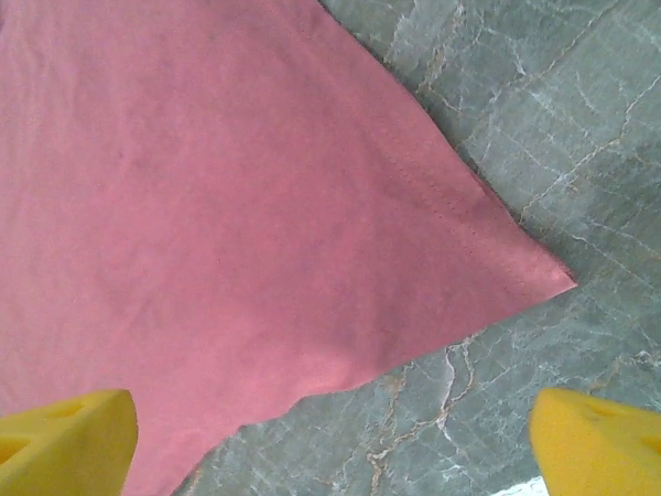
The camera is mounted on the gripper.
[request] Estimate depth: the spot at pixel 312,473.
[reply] Approximately 24.9 centimeters
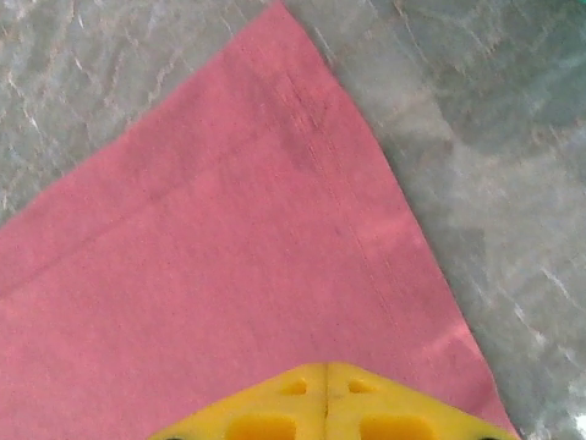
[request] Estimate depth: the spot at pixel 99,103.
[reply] Approximately 17.1 centimeters
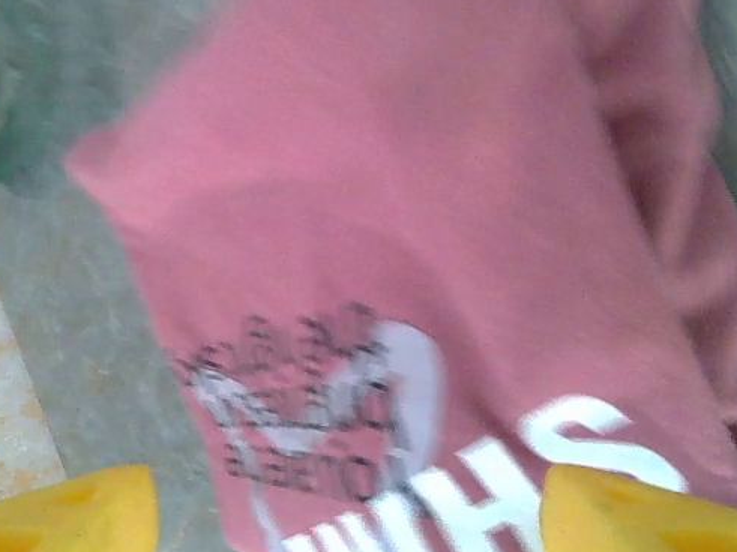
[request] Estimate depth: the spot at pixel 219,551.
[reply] Approximately 35.5 centimeters
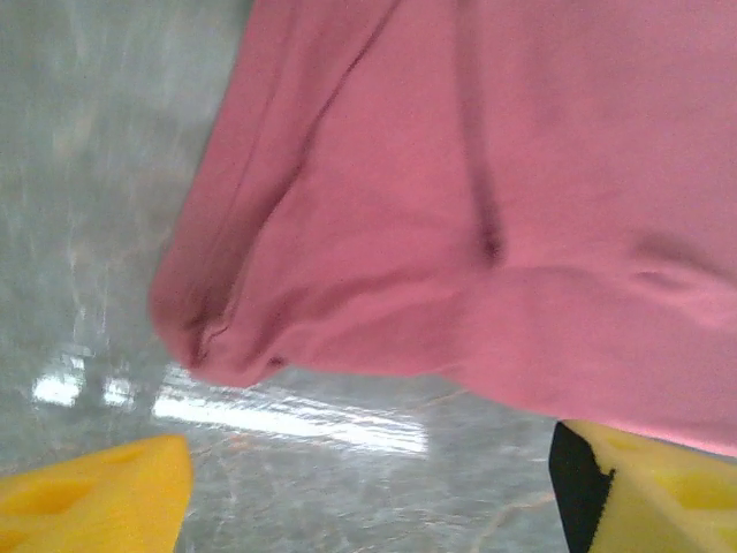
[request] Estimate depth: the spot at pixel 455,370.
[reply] Approximately 23.3 centimeters
